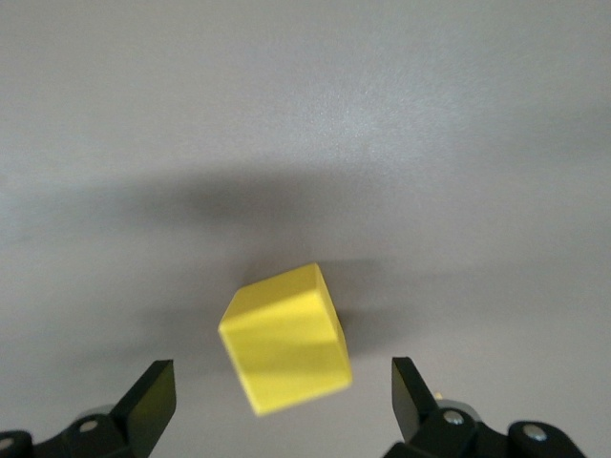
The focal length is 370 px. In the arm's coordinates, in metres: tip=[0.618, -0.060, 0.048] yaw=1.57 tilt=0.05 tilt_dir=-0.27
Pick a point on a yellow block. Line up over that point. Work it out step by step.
Yellow block: pixel (281, 333)
Spot straight below the gripper: (283, 364)
Error right in the image: about -0.001 m
Error up in the image: about 0.015 m
Image right, in the arm's axes = (cos(yaw), sin(yaw)) = (cos(1.57), sin(1.57)) = (0.001, 1.000)
Image up, in the arm's axes = (-sin(yaw), cos(yaw)) = (-1.000, 0.001)
Move = error right * image right + error up * image up = -0.001 * (0.001, 1.000) + 0.015 * (-1.000, 0.001) = (-0.015, -0.001) m
Goal = tip + move = (0.618, -0.060) + (-0.015, -0.001) = (0.603, -0.061) m
Distance to move = sqrt((-0.015)^2 + (-0.001)^2) = 0.015 m
Lined up already (within 0.02 m)? 0.015 < 0.02, so yes
